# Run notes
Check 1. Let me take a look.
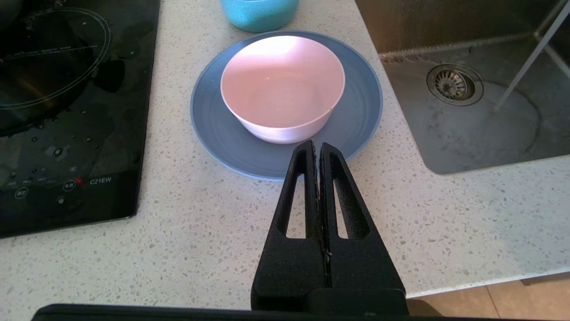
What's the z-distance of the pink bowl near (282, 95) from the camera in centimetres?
roughly 29.9 cm

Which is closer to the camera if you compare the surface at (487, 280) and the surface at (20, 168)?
the surface at (487, 280)

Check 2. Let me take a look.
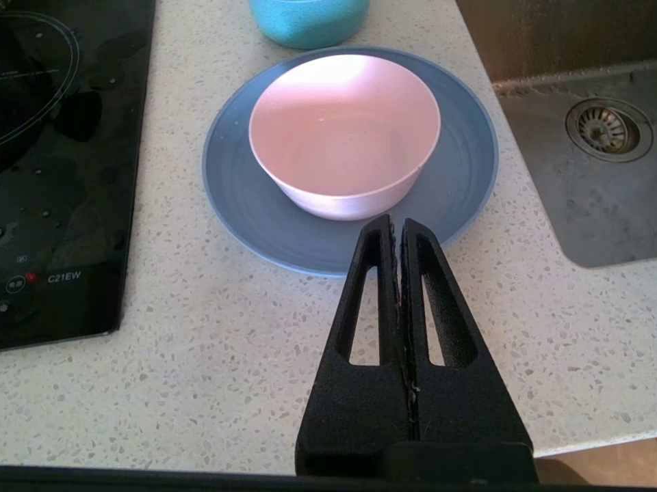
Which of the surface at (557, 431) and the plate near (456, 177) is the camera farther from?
the plate near (456, 177)

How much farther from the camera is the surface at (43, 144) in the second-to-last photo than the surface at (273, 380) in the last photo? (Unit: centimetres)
4.9 cm

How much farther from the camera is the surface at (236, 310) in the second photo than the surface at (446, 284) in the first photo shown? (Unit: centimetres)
4.9 cm

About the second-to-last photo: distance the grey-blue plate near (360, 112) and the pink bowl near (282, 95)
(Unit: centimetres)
roughly 8.0 cm

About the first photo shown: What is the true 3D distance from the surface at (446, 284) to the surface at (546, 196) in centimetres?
roughly 13.7 cm

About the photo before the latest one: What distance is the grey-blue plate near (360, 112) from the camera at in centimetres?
roughly 28.7 cm

